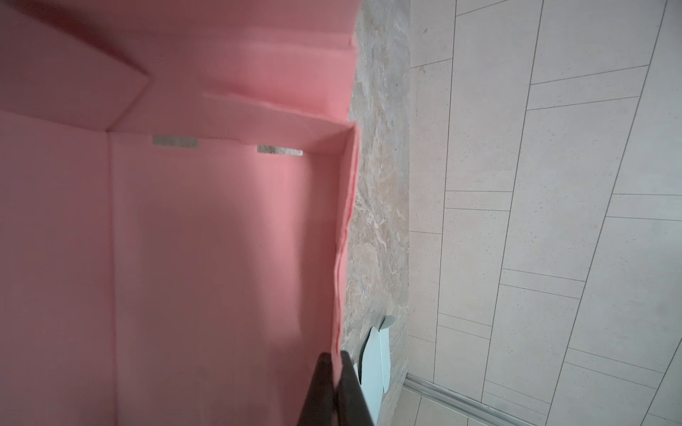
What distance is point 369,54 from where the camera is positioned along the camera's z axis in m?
0.307

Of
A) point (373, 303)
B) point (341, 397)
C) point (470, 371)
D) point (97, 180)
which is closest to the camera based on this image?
point (341, 397)

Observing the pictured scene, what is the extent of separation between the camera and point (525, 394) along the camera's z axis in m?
0.591

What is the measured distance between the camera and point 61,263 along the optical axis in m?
0.087

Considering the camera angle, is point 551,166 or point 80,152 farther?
point 551,166

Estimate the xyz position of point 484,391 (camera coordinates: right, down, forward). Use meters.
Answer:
(0.423, 0.408, 0.645)

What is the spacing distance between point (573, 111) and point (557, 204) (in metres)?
0.149

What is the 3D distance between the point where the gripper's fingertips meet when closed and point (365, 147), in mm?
281

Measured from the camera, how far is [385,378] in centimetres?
50.6

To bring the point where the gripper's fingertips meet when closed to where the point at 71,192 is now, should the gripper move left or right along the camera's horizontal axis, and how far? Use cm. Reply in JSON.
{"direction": "left", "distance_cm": 9.1}

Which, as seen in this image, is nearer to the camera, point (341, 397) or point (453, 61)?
point (341, 397)

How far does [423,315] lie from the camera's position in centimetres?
66.5

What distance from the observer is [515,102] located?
1.403 ft

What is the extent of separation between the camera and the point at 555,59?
1.272ft

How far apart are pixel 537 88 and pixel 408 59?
0.222 meters

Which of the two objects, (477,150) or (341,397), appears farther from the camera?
(477,150)

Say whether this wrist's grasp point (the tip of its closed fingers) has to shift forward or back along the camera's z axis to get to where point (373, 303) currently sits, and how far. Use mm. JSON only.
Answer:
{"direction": "forward", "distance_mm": 314}

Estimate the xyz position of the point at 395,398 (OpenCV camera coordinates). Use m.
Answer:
(0.173, 0.408, 0.618)

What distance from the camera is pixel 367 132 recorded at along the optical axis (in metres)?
0.325

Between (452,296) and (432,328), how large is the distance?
0.385ft

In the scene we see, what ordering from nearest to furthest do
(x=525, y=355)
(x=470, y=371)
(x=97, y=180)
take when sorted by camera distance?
1. (x=97, y=180)
2. (x=525, y=355)
3. (x=470, y=371)

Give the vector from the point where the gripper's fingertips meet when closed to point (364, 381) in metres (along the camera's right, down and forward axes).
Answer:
(0.061, 0.183, 0.298)

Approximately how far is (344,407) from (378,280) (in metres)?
0.366

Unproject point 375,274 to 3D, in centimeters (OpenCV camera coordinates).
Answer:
(8.0, 7.3, 40.4)

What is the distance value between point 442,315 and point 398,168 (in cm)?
41.0

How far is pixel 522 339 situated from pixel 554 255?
8.17 inches

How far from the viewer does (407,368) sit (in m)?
0.719
